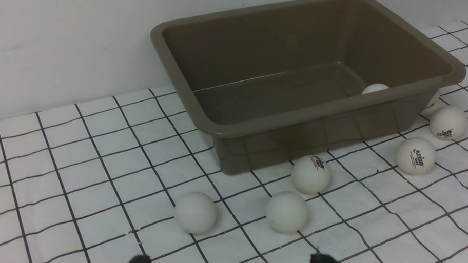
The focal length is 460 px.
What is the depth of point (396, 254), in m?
0.43
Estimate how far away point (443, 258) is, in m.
0.43
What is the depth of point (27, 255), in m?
0.43
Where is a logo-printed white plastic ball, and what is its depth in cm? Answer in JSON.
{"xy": [449, 120], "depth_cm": 53.4}
